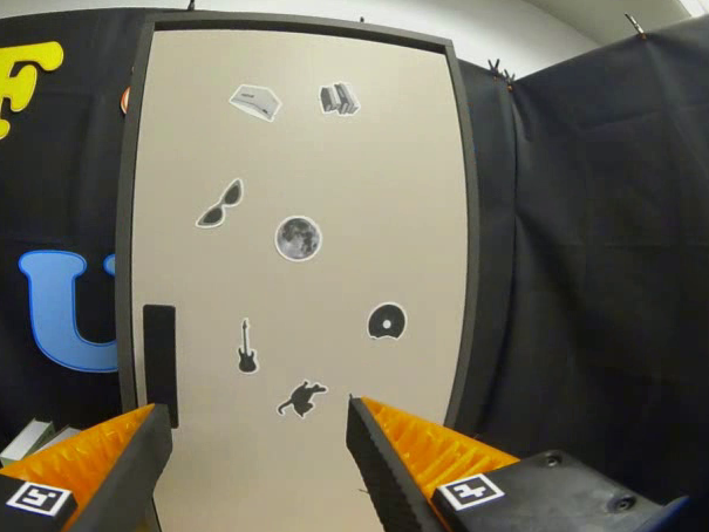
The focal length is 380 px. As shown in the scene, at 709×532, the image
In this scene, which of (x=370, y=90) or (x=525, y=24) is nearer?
(x=370, y=90)

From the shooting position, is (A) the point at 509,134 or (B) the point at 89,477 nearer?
(B) the point at 89,477

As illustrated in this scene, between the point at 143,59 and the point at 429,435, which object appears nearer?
the point at 429,435

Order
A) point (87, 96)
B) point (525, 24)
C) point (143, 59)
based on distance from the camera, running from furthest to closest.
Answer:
point (525, 24)
point (87, 96)
point (143, 59)

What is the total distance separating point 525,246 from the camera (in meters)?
1.116

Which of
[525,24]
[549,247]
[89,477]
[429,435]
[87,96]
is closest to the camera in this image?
[89,477]

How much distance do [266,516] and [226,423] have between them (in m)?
0.183

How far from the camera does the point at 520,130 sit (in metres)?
1.100

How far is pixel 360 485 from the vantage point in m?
0.407

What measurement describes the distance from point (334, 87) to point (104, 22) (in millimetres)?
800

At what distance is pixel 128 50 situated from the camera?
661 mm

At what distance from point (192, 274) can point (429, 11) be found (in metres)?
1.621

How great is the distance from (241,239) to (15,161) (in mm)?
713

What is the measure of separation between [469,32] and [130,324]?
1762 mm

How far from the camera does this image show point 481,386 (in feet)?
3.879

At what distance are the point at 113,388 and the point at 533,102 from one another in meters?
1.464

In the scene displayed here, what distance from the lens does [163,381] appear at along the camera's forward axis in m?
0.325

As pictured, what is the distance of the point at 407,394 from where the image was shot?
1.327 ft

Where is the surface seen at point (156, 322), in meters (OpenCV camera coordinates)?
(-0.180, 0.064, 0.320)

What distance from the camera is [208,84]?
1.064ft

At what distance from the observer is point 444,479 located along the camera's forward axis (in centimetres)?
9.6

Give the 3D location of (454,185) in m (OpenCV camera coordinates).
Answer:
(0.113, -0.097, 0.406)

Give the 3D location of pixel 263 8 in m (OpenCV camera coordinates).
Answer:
(-0.238, -0.964, 0.965)
